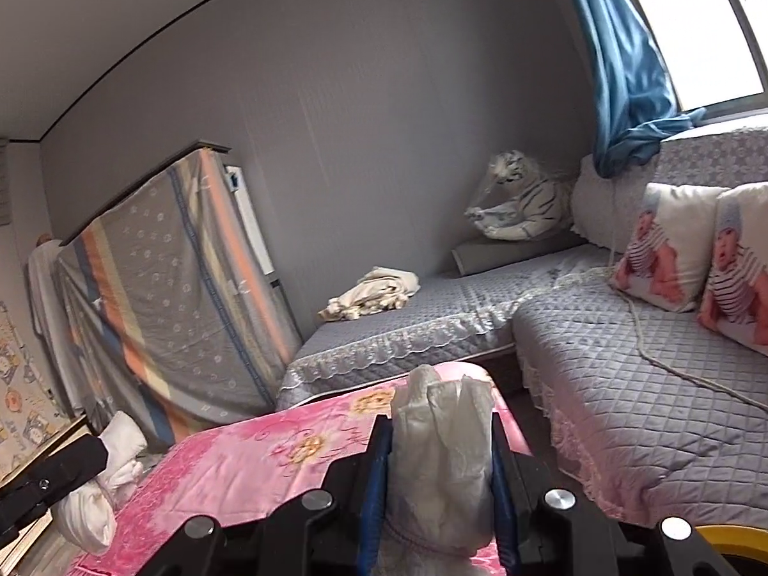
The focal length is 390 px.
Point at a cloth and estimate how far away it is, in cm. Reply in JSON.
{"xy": [387, 288], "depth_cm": 194.6}
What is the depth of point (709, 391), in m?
0.589
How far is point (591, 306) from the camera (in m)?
1.144
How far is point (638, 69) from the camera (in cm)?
139.6
